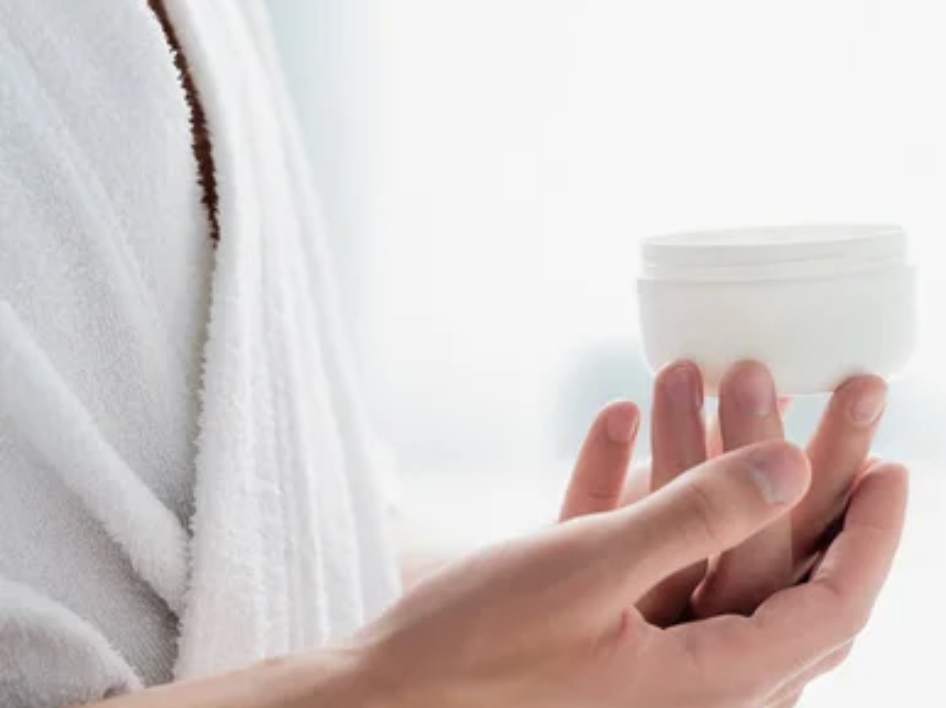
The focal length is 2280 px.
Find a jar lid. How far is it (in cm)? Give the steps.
Location: (775, 253)
Edges: (645, 258), (908, 246)
Size in the image = sqrt((908 - 645)^2 + (258 - 246)^2) = 263 px
Actual size: about 7.9 cm
Depth = focal length * actual size / size in the image = 2280 * 7.9 / 263 = 68.5 cm
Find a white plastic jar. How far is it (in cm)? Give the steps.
Location: (780, 302)
Edges: (640, 300), (912, 305)
Size in the image = sqrt((912 - 640)^2 + (305 - 300)^2) = 272 px
Actual size: about 8.2 cm
Depth = focal length * actual size / size in the image = 2280 * 8.2 / 272 = 68.7 cm
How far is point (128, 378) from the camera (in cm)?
71.5
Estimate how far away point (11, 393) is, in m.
0.669
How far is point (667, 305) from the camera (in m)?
0.698
